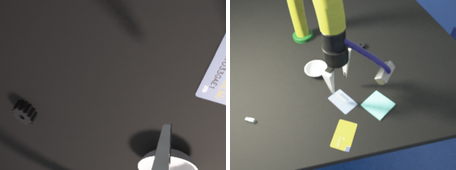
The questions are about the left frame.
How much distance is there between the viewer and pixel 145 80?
186mm

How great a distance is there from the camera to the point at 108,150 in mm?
297

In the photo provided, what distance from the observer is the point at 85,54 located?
18.7cm

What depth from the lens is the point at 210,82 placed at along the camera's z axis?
0.162 meters

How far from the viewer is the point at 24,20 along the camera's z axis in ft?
0.600

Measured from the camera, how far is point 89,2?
0.500 feet
